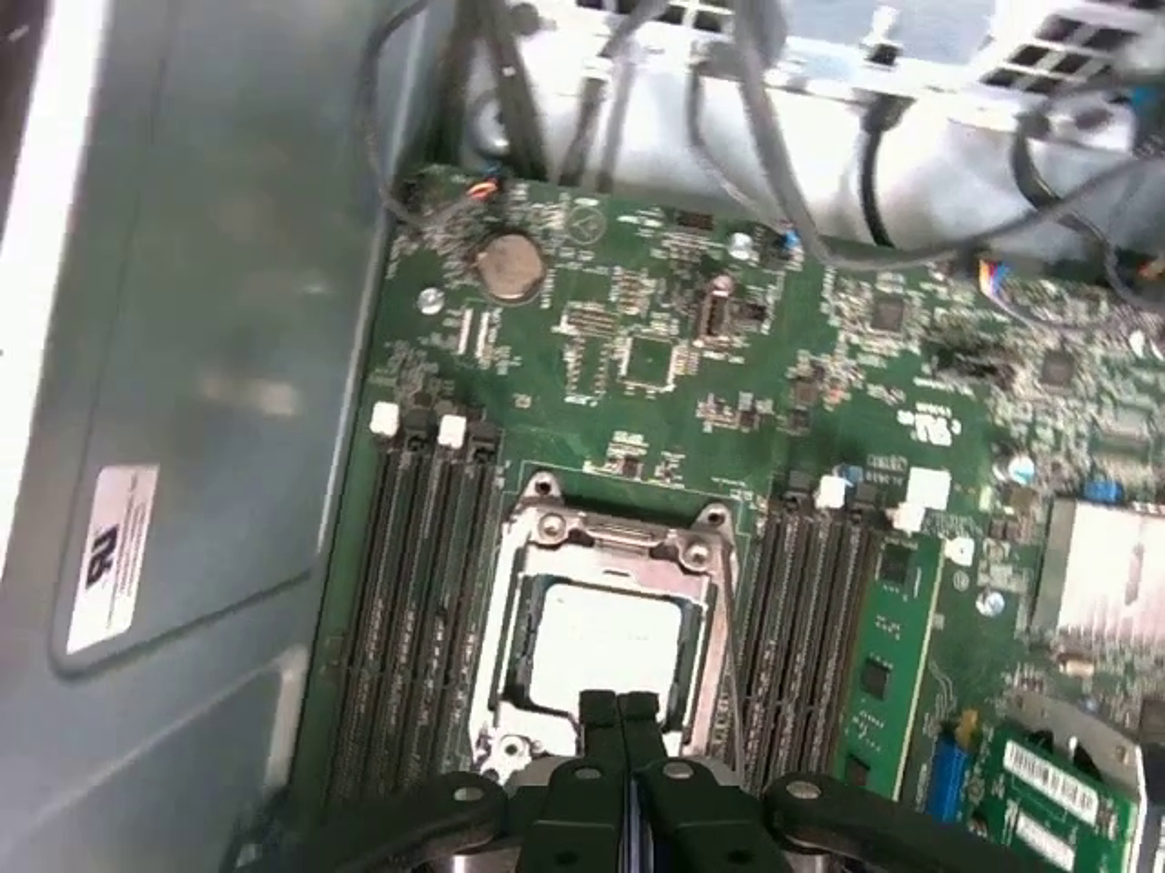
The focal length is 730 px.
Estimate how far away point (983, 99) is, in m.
0.24
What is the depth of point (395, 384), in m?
0.23
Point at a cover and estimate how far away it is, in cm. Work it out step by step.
Location: (612, 533)
Edges: (482, 628), (730, 623)
Span in pixels = sqrt((730 - 482)^2 + (628 - 623)^2) = 248 px
Physical span: about 7.8 cm
Distance from the camera = focal length * physical span / span in pixels = 730 * 7.8 / 248 = 23.0 cm
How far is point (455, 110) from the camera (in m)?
0.25
